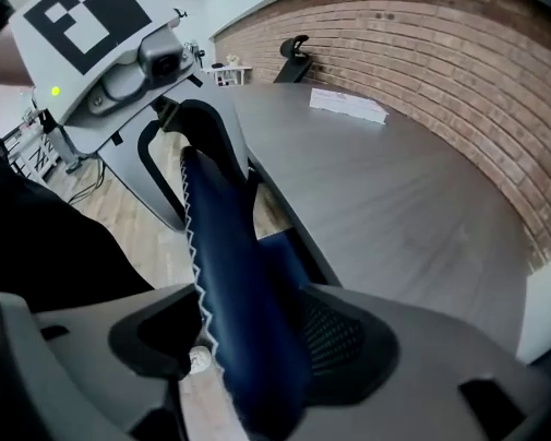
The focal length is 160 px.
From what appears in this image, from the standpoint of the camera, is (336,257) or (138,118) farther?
(336,257)

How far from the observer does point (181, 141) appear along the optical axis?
5.384 feet

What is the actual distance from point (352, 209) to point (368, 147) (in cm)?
19.9

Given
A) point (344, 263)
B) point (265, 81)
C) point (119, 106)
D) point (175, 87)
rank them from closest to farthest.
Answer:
1. point (119, 106)
2. point (175, 87)
3. point (344, 263)
4. point (265, 81)

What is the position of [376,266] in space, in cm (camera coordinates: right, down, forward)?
(10.4, 4.8, 15.9)

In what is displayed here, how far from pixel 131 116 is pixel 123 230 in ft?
4.17

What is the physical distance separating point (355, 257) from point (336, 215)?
0.05 m

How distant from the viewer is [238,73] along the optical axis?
1.62 meters

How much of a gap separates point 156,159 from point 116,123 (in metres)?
1.86

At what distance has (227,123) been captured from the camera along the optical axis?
0.11 metres

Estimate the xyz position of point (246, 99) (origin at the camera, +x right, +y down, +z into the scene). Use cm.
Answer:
(-9.0, -41.9, 47.6)

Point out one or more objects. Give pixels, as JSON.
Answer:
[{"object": "backrest", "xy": [226, 245]}]

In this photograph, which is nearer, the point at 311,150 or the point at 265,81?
the point at 311,150

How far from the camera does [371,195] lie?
0.726 feet

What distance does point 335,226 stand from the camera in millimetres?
184

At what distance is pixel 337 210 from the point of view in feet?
0.65

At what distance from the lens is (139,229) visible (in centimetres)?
90.2

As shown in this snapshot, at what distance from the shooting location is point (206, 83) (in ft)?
0.30
